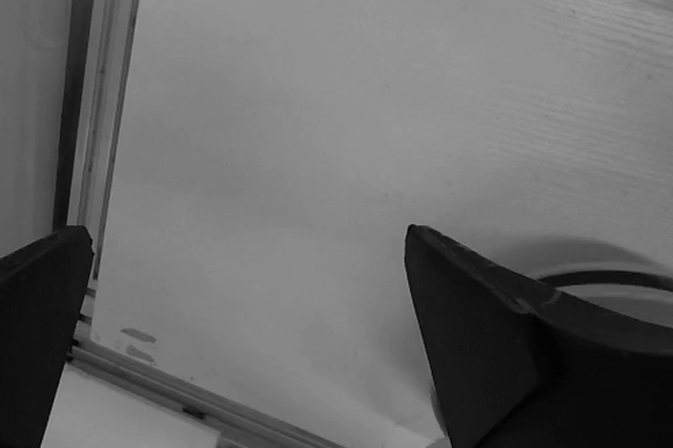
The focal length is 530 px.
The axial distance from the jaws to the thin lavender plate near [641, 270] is seventy-three millimetres.
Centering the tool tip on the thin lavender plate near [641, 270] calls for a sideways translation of two hundred thirty-two millimetres right.
